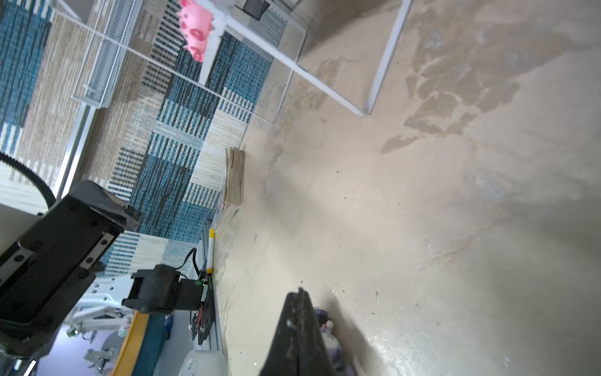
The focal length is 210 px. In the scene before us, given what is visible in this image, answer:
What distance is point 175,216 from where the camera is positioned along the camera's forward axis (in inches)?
29.51

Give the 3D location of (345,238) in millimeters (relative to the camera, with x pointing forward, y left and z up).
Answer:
(205, -46, -48)

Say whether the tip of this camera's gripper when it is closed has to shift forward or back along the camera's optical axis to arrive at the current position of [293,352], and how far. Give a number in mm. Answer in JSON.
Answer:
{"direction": "back", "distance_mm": 32}

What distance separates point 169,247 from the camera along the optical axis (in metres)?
0.767

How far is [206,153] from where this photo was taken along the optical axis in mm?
730

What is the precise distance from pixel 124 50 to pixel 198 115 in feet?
0.724

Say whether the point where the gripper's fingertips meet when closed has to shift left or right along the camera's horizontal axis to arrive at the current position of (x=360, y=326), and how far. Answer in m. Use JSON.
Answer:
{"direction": "right", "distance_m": 0.051}

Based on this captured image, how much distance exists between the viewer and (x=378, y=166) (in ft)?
0.642

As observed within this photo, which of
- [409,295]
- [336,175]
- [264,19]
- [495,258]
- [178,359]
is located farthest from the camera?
[264,19]

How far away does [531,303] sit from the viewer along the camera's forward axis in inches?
3.88

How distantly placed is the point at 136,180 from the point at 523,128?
2.766ft

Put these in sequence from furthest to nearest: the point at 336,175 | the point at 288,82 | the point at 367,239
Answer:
the point at 288,82
the point at 336,175
the point at 367,239

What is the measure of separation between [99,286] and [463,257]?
60.4 centimetres

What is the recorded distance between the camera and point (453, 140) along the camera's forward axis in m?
0.148

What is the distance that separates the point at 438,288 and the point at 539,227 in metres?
0.058

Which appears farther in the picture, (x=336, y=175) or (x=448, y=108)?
(x=336, y=175)

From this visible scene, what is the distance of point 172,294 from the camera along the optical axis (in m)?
0.462

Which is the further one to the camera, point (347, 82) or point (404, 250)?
point (347, 82)

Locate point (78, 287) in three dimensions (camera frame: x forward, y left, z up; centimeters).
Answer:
(21.2, 22.0, -9.6)

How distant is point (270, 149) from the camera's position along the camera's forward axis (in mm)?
445

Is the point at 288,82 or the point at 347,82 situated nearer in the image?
the point at 347,82

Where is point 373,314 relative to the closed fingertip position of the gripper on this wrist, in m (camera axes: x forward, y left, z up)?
(0.065, -0.059, -0.040)

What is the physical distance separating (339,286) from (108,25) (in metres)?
0.756

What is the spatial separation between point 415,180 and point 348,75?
18.1cm

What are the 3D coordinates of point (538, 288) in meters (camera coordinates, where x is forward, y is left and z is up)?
(0.098, -0.112, -0.045)

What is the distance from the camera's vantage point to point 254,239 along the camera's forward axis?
38.2 centimetres

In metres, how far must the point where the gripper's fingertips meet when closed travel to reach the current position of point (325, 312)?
0.120
